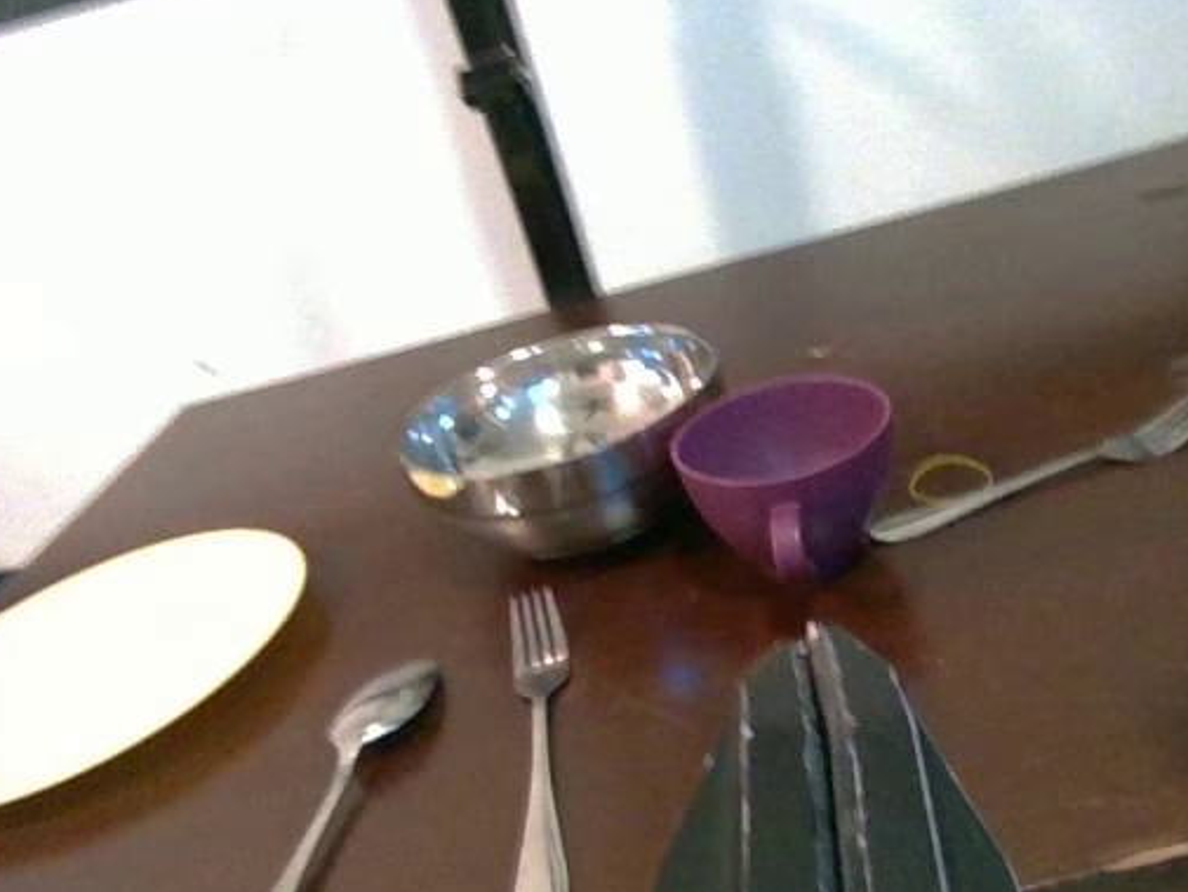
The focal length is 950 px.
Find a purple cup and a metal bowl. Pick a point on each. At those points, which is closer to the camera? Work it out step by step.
Purple cup: pixel (744, 450), depth ≈ 43.2 cm
Metal bowl: pixel (497, 438), depth ≈ 47.6 cm
Comparison: 43.2 < 47.6
Closer to the camera: purple cup
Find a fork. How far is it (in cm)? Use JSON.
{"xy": [1186, 415], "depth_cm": 44.7}
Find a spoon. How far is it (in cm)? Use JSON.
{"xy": [394, 697], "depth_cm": 39.4}
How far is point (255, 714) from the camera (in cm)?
41.8
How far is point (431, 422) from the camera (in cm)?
47.5
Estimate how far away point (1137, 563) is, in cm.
37.3
